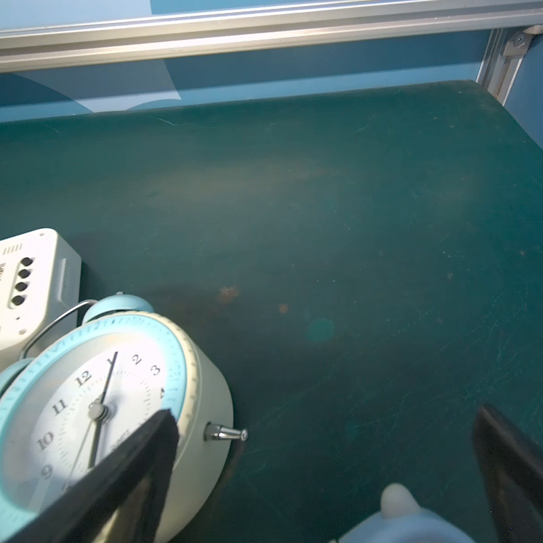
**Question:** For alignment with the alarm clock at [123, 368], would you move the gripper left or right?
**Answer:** Left.

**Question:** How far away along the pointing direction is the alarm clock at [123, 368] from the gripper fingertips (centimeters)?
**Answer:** Around 4.1 cm.

